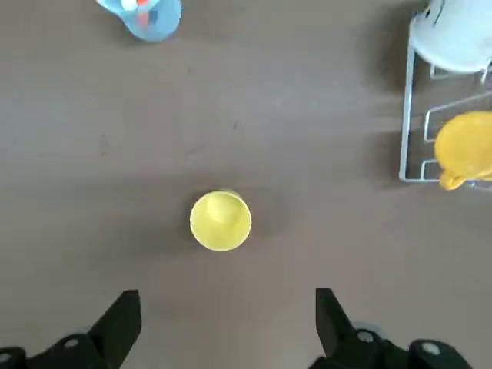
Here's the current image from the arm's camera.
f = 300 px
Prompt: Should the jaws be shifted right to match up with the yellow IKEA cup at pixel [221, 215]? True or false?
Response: false

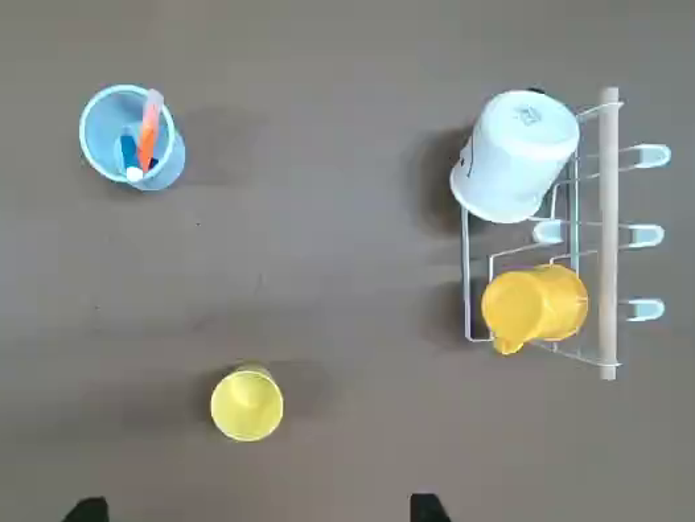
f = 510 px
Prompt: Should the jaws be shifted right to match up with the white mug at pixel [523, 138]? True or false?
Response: true

